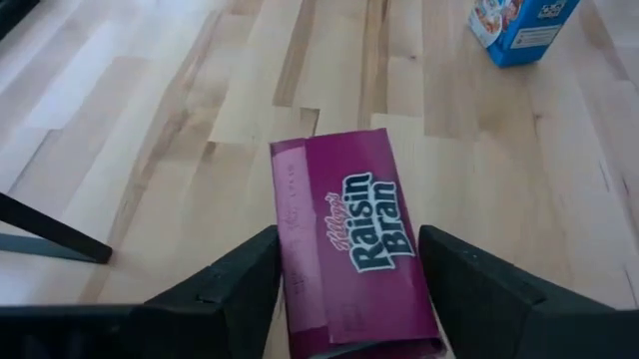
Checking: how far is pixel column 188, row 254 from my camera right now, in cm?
21.9 cm
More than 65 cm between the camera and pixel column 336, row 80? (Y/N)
N
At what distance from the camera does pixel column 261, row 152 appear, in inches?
10.2 in
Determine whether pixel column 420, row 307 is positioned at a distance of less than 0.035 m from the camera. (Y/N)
N
